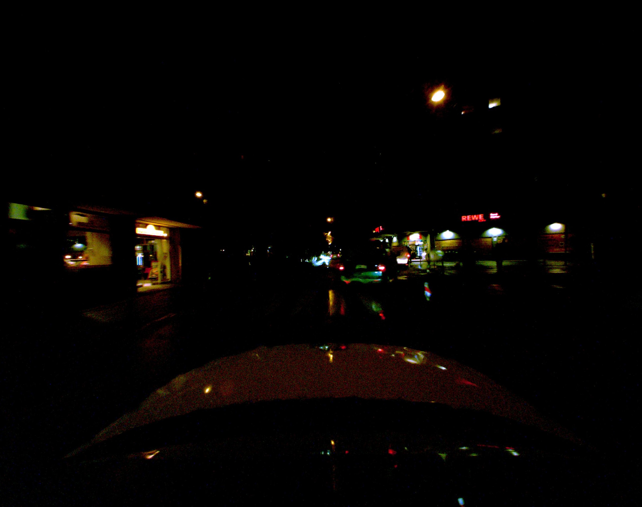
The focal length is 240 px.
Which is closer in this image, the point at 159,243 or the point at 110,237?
the point at 110,237

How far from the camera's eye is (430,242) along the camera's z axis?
88.6 ft

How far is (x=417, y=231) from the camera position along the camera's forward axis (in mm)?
28598

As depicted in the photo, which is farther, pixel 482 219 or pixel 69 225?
pixel 482 219

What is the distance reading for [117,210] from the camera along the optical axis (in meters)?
7.96

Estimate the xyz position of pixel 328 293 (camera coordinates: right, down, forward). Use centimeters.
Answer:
(9, 149, 873)

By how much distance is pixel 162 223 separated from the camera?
11219 millimetres

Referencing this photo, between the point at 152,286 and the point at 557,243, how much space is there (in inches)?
1205

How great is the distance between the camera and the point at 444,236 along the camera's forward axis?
26.4 meters

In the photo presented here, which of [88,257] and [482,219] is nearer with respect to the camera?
[88,257]

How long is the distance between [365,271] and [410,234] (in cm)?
2172

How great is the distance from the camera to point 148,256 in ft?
38.2

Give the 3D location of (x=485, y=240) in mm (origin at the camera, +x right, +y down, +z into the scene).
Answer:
(16504, -1142, 24778)

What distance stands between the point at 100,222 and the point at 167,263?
4.41 meters

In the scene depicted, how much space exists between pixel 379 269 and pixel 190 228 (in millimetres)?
10431

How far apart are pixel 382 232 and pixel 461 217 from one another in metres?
8.68

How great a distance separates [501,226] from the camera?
75.5 feet

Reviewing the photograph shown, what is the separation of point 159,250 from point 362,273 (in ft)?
32.8

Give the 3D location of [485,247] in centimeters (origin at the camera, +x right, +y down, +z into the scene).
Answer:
(1652, -49, 2478)

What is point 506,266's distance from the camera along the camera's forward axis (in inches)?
663

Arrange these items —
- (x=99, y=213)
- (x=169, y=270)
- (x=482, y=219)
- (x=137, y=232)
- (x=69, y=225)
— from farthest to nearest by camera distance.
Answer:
(x=482, y=219) > (x=169, y=270) > (x=137, y=232) > (x=99, y=213) > (x=69, y=225)

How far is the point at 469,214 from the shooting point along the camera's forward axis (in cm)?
2553

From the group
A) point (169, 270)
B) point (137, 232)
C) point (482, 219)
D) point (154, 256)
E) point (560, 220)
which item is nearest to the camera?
point (137, 232)
